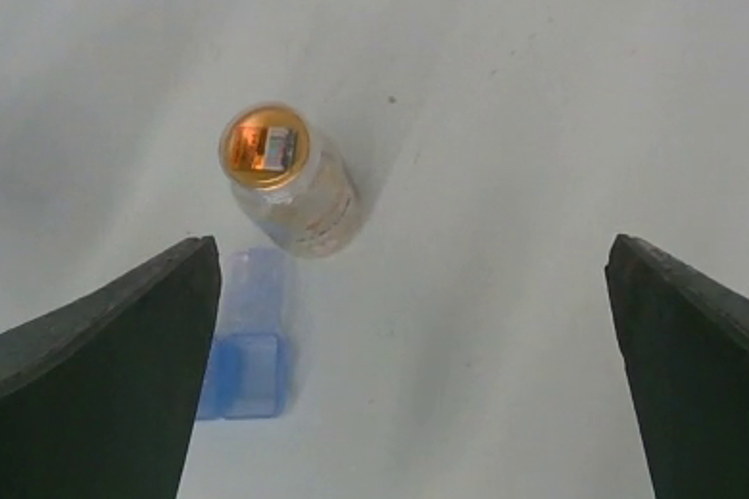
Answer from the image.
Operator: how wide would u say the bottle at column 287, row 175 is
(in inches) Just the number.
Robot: 1.8
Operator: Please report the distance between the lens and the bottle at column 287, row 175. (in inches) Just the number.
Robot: 11.8
